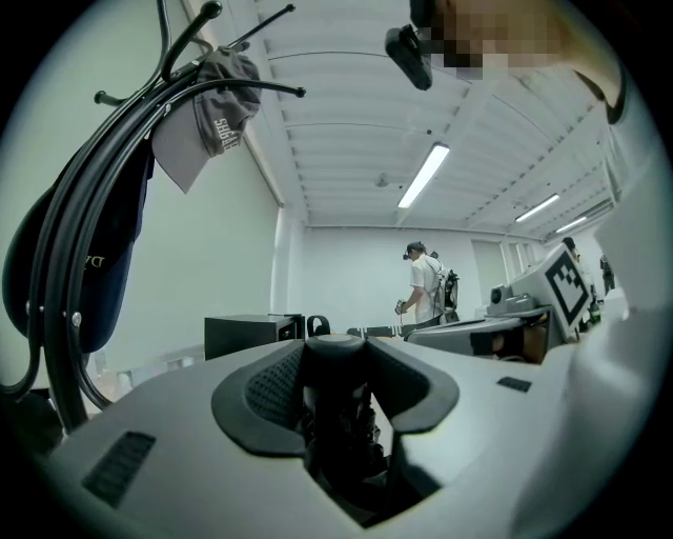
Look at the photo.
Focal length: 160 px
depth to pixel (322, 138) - 1.520 meters
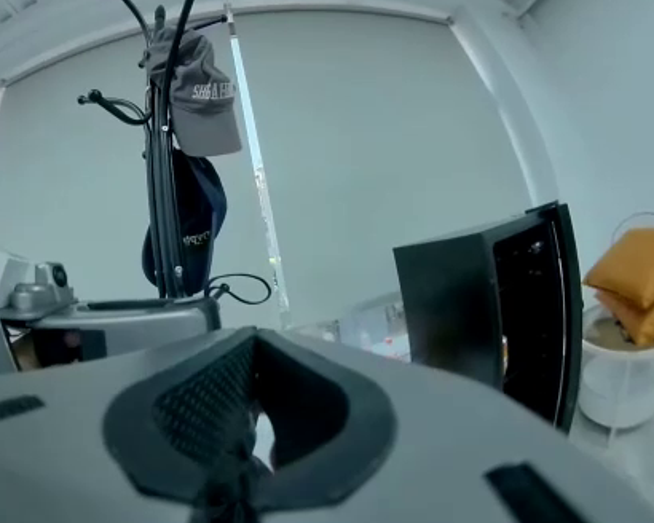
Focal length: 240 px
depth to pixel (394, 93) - 1.165 meters
